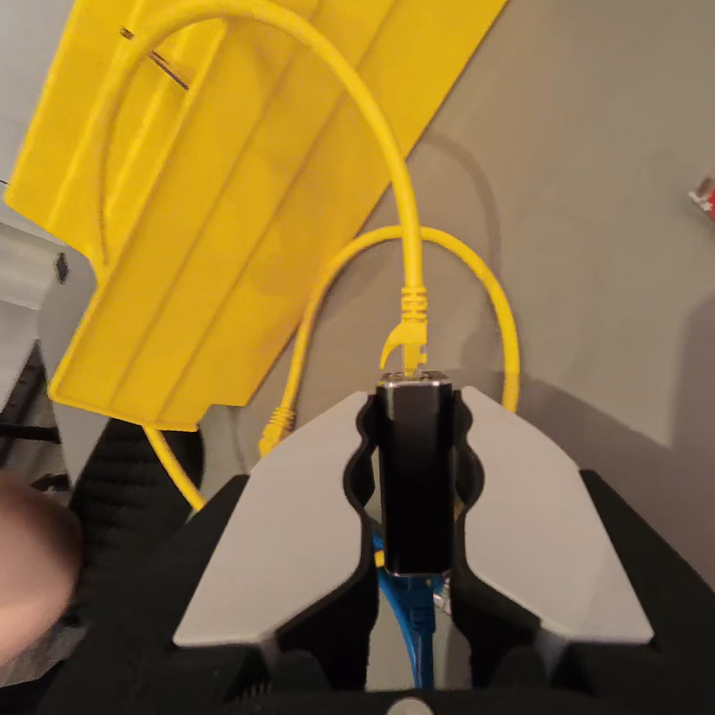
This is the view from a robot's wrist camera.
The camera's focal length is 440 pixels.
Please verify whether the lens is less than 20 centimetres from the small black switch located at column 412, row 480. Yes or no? Yes.
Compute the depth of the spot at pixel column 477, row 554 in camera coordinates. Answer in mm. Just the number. 70
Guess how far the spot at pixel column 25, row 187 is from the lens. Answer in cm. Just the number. 35.3
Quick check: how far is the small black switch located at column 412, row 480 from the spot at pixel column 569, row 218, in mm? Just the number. 125
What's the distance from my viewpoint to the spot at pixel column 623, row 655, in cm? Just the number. 5.1
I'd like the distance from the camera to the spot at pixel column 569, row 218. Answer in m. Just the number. 0.175
